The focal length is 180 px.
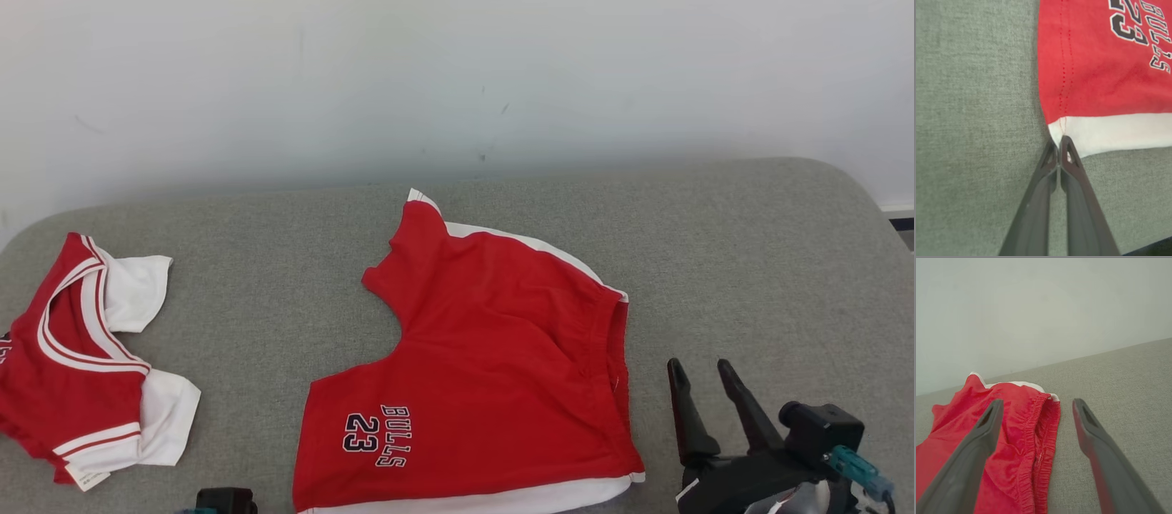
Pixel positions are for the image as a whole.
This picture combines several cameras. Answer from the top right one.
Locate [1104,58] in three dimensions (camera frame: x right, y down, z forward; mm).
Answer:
(32, -38, 91)

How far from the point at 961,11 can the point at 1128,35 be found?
9.4 centimetres

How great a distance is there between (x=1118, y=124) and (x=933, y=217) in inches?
4.24

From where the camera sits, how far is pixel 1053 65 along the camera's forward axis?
3.48 inches

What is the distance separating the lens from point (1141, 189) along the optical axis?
0.374 feet

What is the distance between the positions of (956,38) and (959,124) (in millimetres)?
42

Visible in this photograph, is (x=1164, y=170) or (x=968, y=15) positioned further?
(x=1164, y=170)

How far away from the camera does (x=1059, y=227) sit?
0.098 m

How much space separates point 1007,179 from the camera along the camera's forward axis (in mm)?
89

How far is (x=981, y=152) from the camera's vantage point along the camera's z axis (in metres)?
0.085

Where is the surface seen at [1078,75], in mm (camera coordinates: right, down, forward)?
(18, -28, 90)

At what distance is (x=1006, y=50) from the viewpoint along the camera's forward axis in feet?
0.297

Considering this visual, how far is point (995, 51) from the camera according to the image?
0.292ft

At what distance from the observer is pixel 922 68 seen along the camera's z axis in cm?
8.1

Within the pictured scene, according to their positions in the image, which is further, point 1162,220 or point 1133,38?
point 1162,220

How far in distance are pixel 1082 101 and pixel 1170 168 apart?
88 mm

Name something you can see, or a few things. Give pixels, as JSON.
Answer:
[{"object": "white band", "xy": [1168, 129]}]
